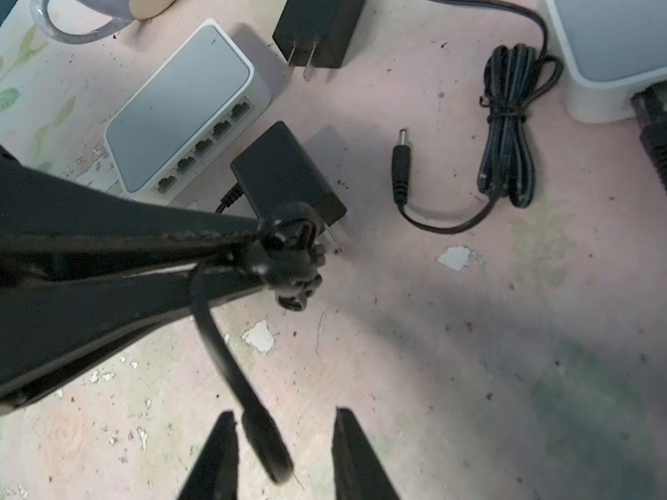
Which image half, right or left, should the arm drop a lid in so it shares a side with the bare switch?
left
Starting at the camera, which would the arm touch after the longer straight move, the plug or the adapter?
the adapter
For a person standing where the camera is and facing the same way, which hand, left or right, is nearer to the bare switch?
left
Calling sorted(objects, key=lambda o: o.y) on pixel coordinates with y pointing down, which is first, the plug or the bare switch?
the bare switch
